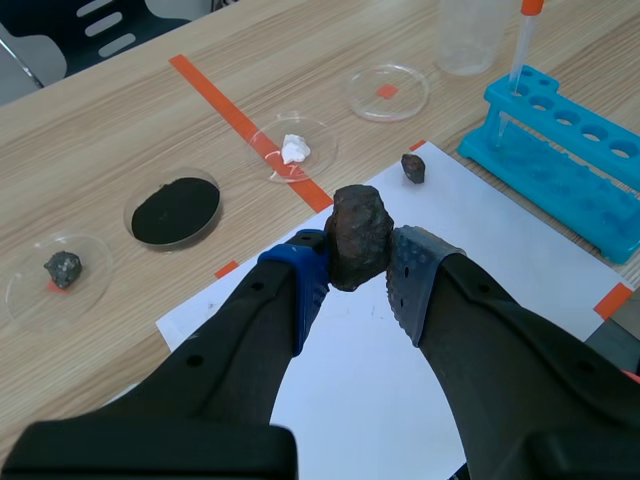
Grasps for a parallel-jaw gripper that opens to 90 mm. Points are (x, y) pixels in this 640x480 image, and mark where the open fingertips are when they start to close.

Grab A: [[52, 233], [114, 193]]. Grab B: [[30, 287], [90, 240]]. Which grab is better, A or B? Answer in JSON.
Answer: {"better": "B", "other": "misses"}

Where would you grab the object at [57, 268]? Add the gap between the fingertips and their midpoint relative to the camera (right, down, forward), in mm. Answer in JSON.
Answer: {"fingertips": [[44, 293], [91, 250]], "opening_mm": 49, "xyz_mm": [-216, 20, 330]}

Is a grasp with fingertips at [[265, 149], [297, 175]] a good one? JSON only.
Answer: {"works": false, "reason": "slips"}

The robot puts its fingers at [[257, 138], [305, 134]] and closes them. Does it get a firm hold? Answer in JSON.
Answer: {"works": false, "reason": "misses"}

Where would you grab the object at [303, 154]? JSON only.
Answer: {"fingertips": [[271, 157], [320, 149]]}

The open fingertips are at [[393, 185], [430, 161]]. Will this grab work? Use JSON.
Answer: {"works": true}

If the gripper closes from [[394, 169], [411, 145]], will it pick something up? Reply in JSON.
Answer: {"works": false, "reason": "slips"}

